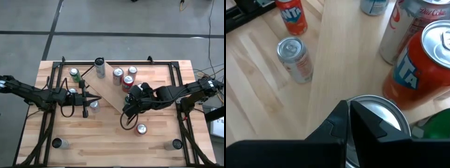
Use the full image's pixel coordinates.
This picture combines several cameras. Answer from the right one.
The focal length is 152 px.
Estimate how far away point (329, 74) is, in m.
0.26
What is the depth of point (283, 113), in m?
0.38
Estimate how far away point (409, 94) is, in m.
0.17
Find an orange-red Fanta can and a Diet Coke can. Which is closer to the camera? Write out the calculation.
Orange-red Fanta can: at (431, 60), depth ~ 13.0 cm
Diet Coke can: at (412, 18), depth ~ 17.0 cm
Comparison: 13.0 < 17.0
Closer: orange-red Fanta can
